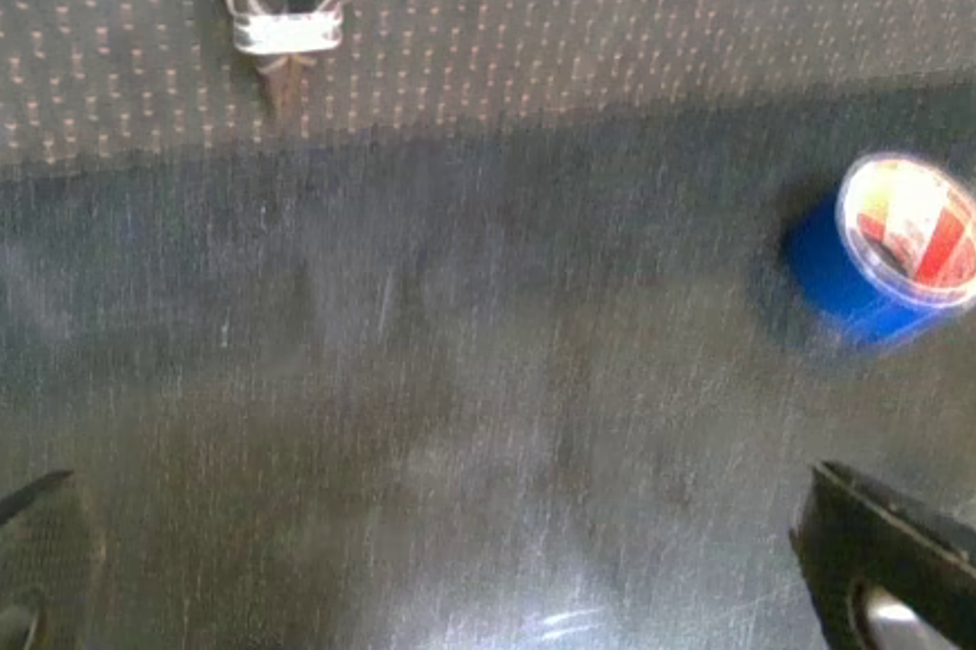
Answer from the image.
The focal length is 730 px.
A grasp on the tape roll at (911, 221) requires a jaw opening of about 10.3 cm.
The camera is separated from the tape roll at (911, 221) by 41.5 cm.
